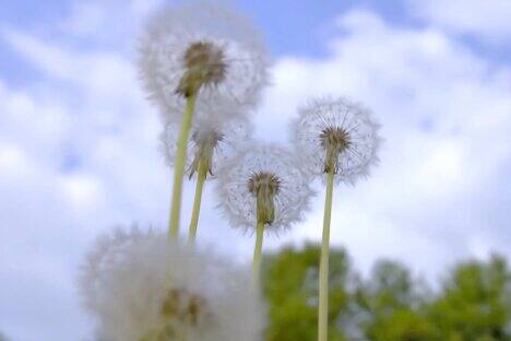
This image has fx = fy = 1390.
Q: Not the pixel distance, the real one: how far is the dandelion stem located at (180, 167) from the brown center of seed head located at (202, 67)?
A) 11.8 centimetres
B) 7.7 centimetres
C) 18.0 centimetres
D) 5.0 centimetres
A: D) 5.0 centimetres
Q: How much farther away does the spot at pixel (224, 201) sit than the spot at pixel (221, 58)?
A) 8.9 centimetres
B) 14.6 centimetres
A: B) 14.6 centimetres
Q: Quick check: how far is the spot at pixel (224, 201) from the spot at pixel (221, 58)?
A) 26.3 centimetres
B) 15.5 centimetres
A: B) 15.5 centimetres
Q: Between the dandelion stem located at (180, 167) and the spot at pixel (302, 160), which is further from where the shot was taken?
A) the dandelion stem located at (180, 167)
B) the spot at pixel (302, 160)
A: B) the spot at pixel (302, 160)
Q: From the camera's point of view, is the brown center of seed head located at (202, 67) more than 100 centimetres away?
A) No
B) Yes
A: A) No
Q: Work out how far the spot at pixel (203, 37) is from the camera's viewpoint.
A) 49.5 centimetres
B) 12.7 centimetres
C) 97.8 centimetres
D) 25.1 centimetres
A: A) 49.5 centimetres
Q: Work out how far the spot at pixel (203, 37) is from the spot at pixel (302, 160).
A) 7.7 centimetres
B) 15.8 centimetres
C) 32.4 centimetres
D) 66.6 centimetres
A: B) 15.8 centimetres
